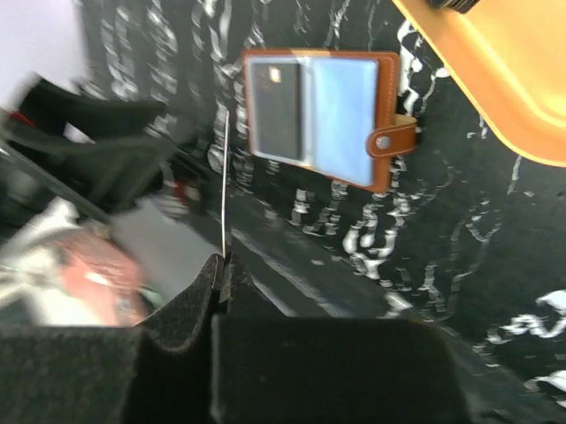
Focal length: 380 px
**How long is the black VIP credit card, measured along its longest visible side? Measure in metres. Answer in JSON.**
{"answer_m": 0.087}

**What's the camera's distance to the black VIP credit card? Measure in metres. Answer in JSON.**
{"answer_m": 0.335}

**I want to know how far the brown card holder is from the camera. Measure in metres. Answer in JSON.**
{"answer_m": 0.257}

